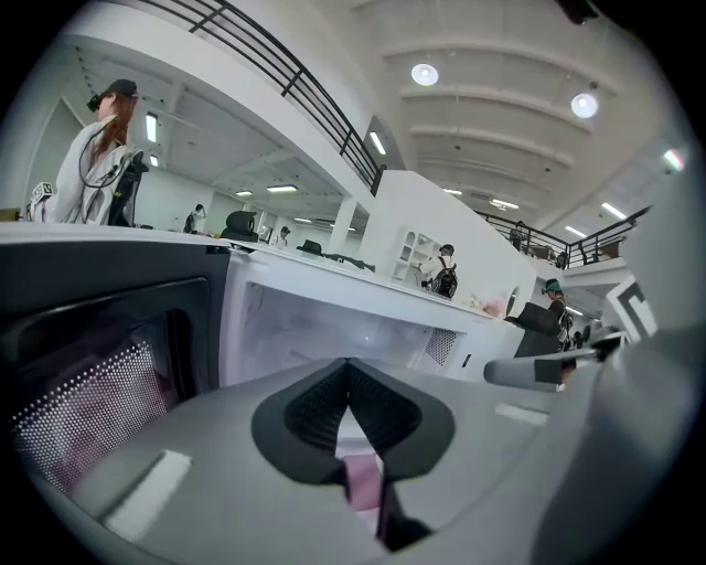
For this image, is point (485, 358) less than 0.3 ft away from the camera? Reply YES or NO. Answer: NO
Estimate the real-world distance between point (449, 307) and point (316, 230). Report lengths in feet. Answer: 13.4
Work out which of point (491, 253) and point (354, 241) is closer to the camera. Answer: point (491, 253)
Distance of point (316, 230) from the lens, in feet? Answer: 12.9
